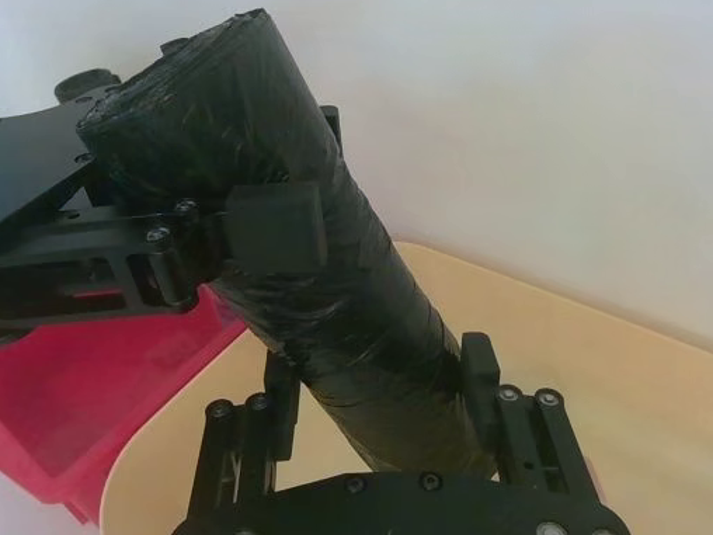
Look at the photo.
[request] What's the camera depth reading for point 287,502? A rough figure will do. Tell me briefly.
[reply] 11 cm or so.
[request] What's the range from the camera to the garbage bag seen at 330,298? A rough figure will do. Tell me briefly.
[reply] About 14 cm from the camera.
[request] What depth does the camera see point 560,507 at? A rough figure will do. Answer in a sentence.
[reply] The camera is 11 cm from point 560,507.
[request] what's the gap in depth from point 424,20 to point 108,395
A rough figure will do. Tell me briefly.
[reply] 11 cm behind.
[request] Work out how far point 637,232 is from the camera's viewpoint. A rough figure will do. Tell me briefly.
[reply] 29 cm, roughly.
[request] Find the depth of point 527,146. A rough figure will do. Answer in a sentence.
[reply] I'd estimate 30 cm.
